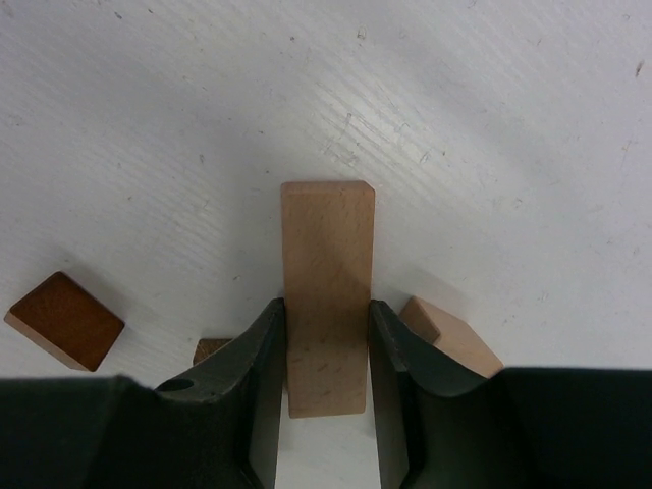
Would you mind estimating how wide the dark reddish-brown block at <59, 316> is in inches?
Answer: 1.1 in
What gripper opening do I need for the long pale wooden block at <327, 214>?
[A] 1.8 in
[B] 0.7 in
[C] 1.1 in
Answer: C
Kindly provide the distance between the long pale wooden block at <327, 214> and the dark reddish-brown block at <59, 316>.
[A] 14.6 in
[B] 1.7 in
[C] 3.5 in
[D] 7.2 in
Answer: C
